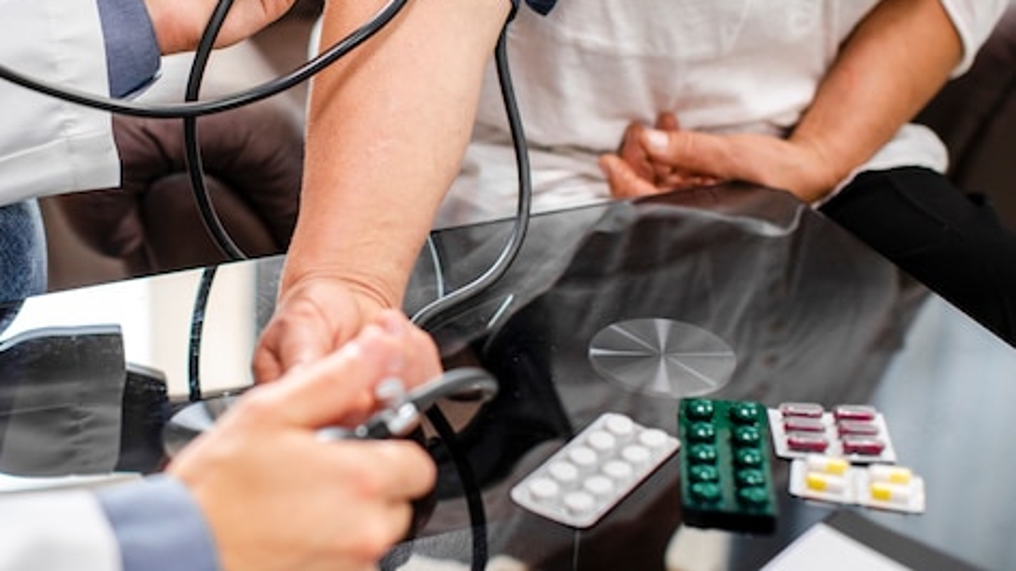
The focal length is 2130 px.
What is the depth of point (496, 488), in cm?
106.4
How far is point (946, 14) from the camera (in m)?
1.472
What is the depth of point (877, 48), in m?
1.467
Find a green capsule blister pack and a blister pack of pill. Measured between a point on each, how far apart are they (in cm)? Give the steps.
Green capsule blister pack: at (726, 466), depth ≈ 106.2 cm
Blister pack of pill: at (595, 470), depth ≈ 106.6 cm
Gap across the image ≈ 6.5 cm
Depth gap = 106.6 - 106.2 = 0.4 cm
Straight-line distance = √(gap across the image² + depth gap²) = √(6.5² + 0.4²) = 6.5 cm
